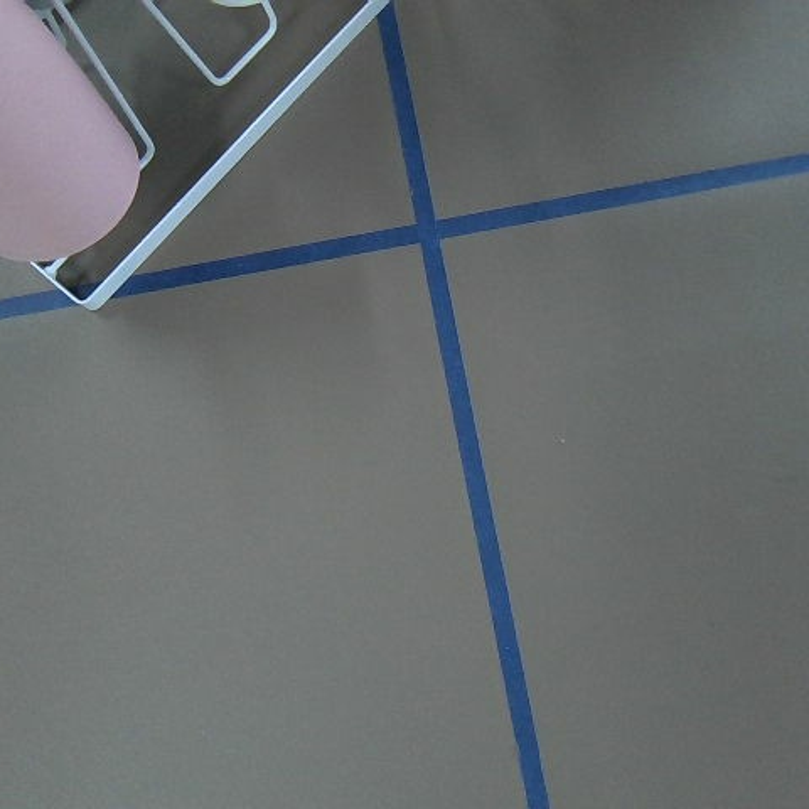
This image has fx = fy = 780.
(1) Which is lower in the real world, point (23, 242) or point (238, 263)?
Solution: point (238, 263)
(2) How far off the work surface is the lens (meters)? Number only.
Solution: 0.385
